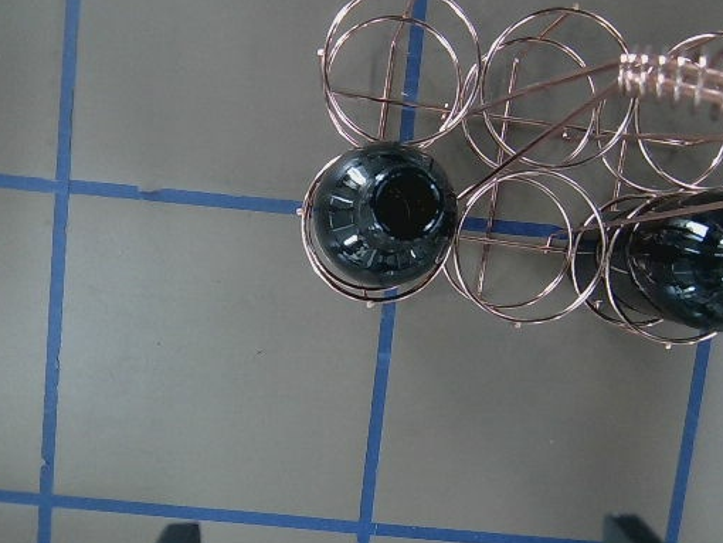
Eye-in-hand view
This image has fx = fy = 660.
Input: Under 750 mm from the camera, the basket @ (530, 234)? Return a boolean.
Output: true
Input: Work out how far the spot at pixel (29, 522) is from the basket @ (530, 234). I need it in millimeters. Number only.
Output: 439
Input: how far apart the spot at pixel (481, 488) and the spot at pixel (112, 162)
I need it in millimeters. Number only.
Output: 367
